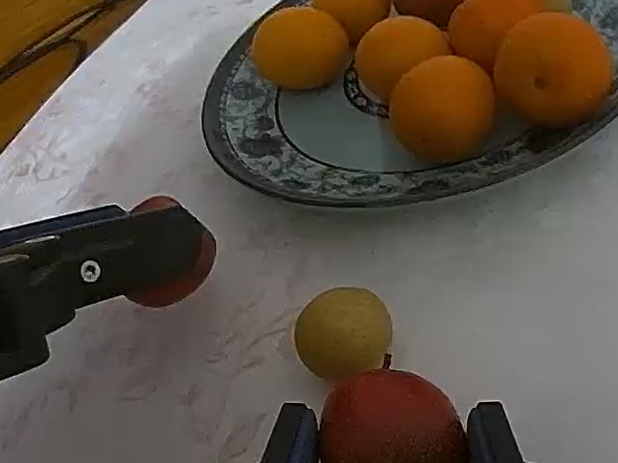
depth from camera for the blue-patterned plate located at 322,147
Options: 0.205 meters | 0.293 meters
0.205 meters
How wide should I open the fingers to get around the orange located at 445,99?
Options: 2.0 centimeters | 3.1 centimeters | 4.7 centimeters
3.1 centimeters
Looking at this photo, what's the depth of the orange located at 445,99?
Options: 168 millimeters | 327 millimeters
168 millimeters
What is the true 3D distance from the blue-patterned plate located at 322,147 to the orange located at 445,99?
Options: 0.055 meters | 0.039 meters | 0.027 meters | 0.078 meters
0.055 meters
